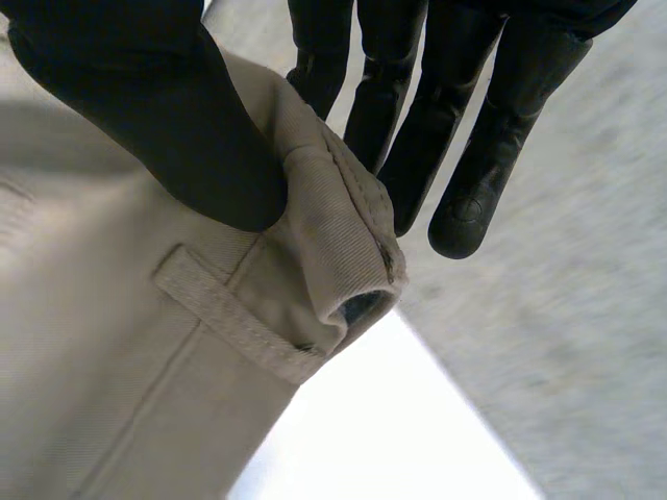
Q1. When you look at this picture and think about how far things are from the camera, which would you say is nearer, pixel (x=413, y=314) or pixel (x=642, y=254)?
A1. pixel (x=642, y=254)

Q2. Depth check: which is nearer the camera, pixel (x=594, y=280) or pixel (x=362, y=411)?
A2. pixel (x=362, y=411)

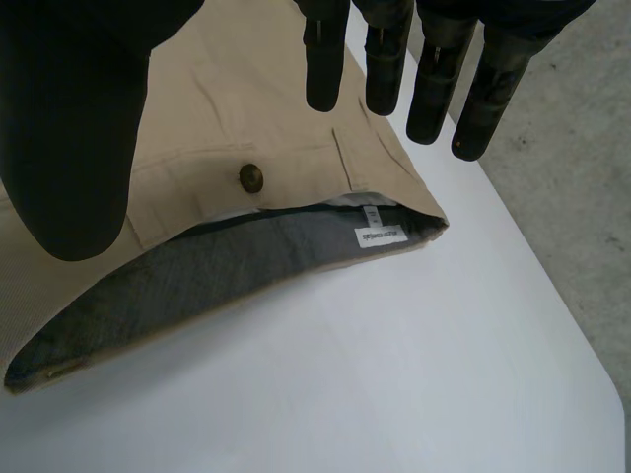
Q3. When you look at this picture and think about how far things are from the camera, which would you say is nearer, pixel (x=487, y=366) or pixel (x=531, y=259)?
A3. pixel (x=487, y=366)

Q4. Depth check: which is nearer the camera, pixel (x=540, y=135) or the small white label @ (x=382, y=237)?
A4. small white label @ (x=382, y=237)

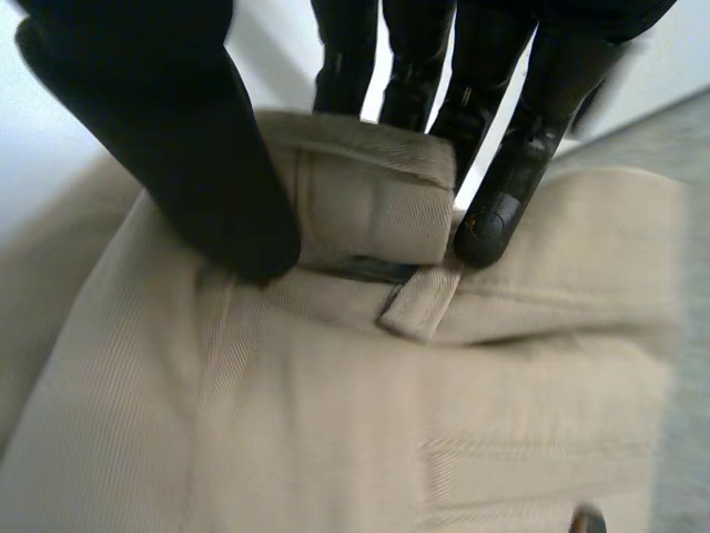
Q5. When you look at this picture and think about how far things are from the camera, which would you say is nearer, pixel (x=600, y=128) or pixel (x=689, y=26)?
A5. pixel (x=689, y=26)

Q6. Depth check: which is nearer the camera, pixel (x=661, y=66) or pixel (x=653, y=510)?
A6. pixel (x=653, y=510)

